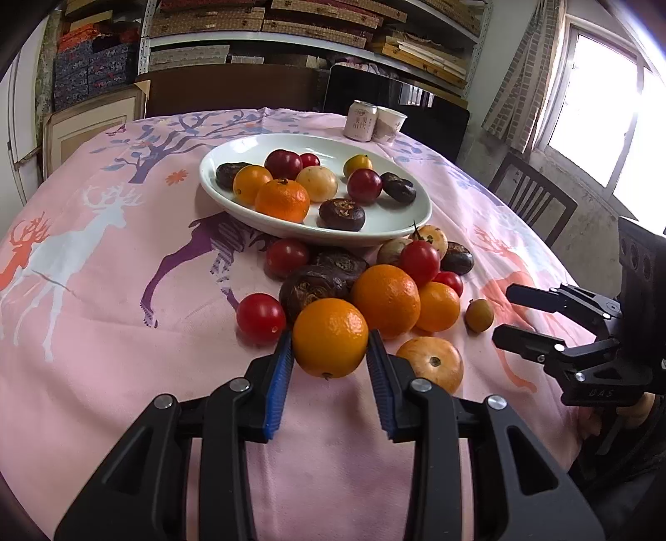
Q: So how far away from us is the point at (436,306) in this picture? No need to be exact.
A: The depth is 16 centimeters.
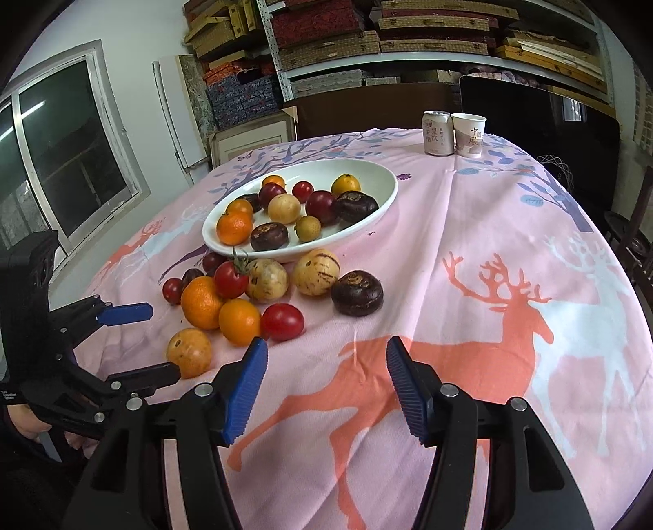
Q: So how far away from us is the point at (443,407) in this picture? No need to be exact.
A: The depth is 7 centimeters.
